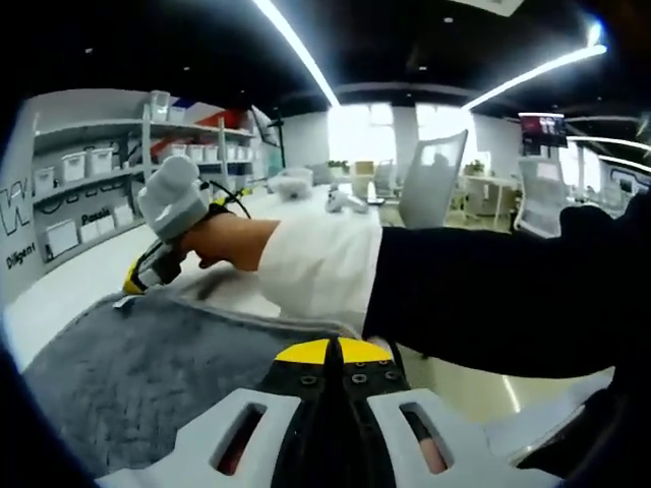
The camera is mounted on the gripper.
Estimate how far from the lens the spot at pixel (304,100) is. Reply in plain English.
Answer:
The depth is 4.62 metres.
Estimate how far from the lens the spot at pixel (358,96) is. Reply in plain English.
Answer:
The depth is 4.52 metres.
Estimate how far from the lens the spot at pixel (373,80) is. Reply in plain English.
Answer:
The depth is 3.71 metres.
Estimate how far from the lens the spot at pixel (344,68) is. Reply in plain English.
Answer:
The depth is 3.18 metres.
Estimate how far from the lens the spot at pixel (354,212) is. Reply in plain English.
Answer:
The depth is 0.55 metres.
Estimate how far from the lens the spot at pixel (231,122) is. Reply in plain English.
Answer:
The depth is 3.93 metres.
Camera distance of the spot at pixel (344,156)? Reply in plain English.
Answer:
Somewhere near 5.30 metres.
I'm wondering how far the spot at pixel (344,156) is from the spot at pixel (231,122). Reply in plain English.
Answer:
About 2.97 metres, straight-line.
